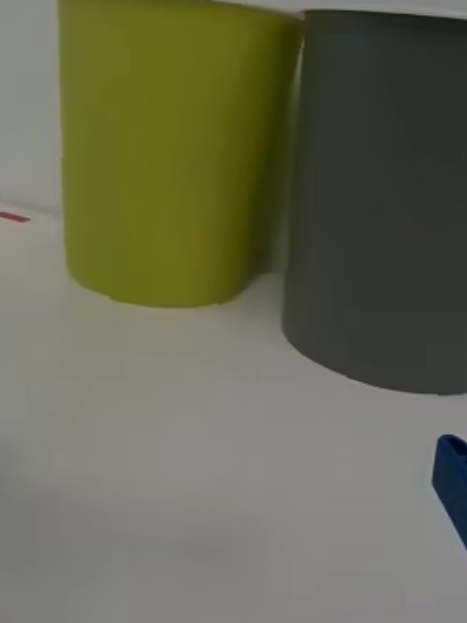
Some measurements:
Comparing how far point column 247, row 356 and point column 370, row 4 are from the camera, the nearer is point column 247, row 356.
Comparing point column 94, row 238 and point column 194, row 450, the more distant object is point column 94, row 238.
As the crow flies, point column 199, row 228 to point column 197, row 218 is 0.4 in.
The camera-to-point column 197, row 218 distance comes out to 19.8 in.
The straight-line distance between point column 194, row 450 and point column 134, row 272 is 8.1 in.
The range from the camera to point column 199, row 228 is 20.0 in.
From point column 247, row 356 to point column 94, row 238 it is 6.1 in.
